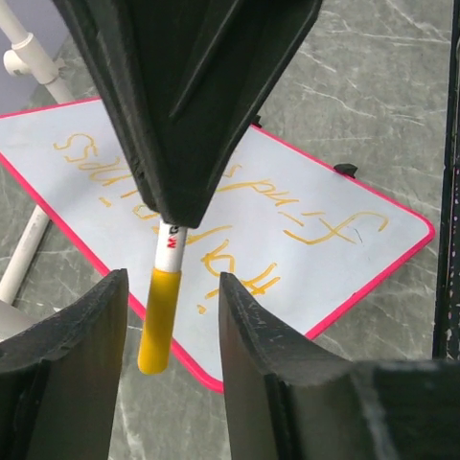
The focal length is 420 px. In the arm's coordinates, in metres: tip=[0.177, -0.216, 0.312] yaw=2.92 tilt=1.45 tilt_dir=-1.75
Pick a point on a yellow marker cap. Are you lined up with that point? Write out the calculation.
Yellow marker cap: pixel (165, 285)
Where the gripper would land if lowered straight down: (173, 281)
Offset right in the image: about -0.003 m
Offset up in the image: about -0.002 m
Image right, in the arm's axes = (cos(yaw), sin(yaw)) = (cos(2.92), sin(2.92)) = (-0.976, 0.220)
Image up, in the arm's axes = (-sin(yaw), cos(yaw)) = (-0.220, -0.976)
Move = offset right * image right + offset up * image up = -0.003 * (-0.976, 0.220) + (-0.002) * (-0.220, -0.976) = (0.003, 0.001) m
Goal = tip + move = (0.177, -0.216) + (0.003, 0.001) = (0.180, -0.215) m
Distance to move = sqrt(0.003^2 + 0.001^2) = 0.003 m
Lined up (within 0.02 m)? 0.003 < 0.02, so yes
